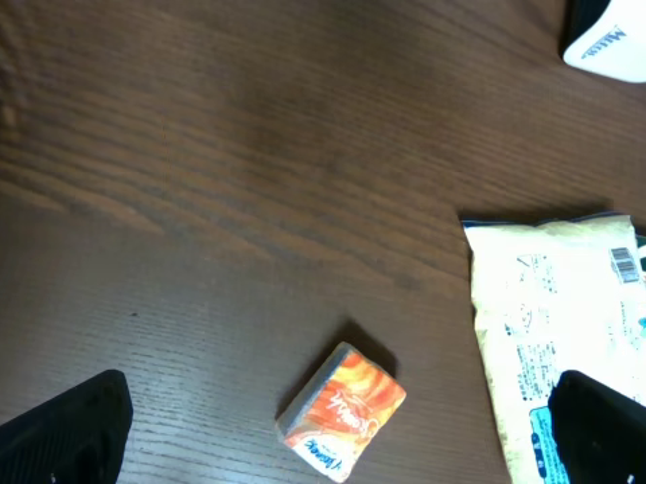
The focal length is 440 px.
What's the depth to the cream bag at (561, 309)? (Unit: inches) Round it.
11 in.
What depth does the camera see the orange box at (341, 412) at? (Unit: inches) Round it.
11 in.
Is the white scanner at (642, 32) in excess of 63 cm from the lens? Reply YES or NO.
NO.
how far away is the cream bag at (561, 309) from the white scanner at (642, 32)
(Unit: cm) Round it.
20 cm.
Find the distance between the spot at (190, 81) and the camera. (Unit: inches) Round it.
11 in.
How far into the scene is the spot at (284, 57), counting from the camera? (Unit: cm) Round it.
30 cm.
